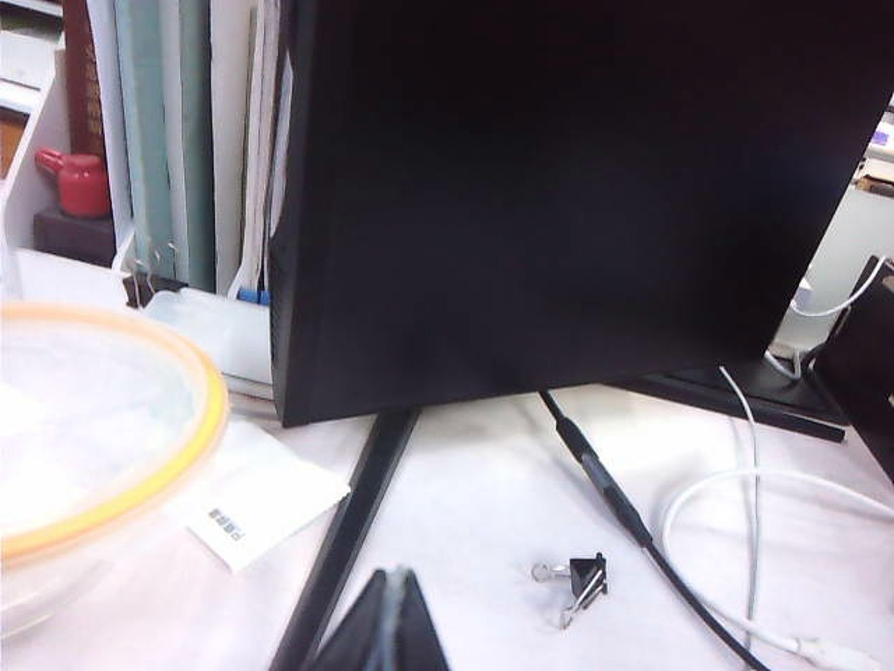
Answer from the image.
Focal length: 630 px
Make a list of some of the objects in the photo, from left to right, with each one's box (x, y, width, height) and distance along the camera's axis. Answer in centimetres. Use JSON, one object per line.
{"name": "clear plastic container", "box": [0, 303, 228, 334], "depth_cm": 32.0}
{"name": "red plastic object", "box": [35, 148, 77, 70], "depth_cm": 38.1}
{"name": "book", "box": [63, 0, 42, 159], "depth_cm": 36.6}
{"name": "book", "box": [87, 0, 47, 249], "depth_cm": 32.1}
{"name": "book", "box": [115, 0, 62, 280], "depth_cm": 33.0}
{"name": "book", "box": [158, 0, 57, 291], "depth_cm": 34.8}
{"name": "book", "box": [210, 0, 47, 292], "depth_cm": 34.9}
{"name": "book", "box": [228, 0, 53, 298], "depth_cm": 33.1}
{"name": "black monitor", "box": [270, 0, 624, 425], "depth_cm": 28.7}
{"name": "black binder clip", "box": [531, 554, 77, 75], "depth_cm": 30.0}
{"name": "black cable", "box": [539, 391, 231, 280], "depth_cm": 39.8}
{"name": "white cable", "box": [719, 366, 44, 284], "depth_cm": 34.3}

